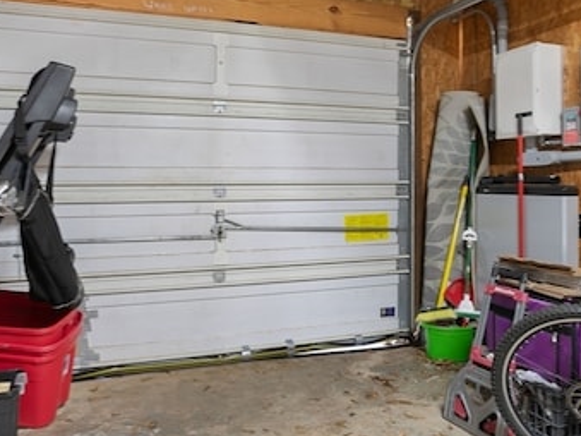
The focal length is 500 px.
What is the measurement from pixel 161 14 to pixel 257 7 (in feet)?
2.36

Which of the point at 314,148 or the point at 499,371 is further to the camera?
the point at 314,148

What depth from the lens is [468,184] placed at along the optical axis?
13.6 feet

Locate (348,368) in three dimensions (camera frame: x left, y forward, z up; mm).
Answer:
(-419, 3667, -1077)

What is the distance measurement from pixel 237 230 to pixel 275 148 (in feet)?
2.30

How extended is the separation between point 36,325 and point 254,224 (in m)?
1.61

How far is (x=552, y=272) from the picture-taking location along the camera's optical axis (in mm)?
2770

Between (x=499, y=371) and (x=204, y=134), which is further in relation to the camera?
(x=204, y=134)

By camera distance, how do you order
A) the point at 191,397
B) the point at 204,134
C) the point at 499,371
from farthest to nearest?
the point at 204,134 → the point at 191,397 → the point at 499,371

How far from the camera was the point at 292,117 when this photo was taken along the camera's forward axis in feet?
12.8

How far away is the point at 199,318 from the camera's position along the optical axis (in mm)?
3773

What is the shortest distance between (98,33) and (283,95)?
1.39 meters

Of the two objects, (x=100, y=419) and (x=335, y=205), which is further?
(x=335, y=205)

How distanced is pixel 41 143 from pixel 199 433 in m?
1.69

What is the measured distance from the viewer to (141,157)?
358 centimetres

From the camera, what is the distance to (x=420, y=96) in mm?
4302

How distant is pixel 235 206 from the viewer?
12.5ft

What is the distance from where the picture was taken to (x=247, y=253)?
3.87 metres

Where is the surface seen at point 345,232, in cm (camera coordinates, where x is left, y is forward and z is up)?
(-45, 414, -11)

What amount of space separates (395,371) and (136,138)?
2.47 metres

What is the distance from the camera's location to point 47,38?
10.9 feet

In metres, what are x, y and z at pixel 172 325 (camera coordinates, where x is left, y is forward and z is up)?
(0.87, 3.70, -0.78)

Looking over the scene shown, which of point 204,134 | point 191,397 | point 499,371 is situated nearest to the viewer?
point 499,371
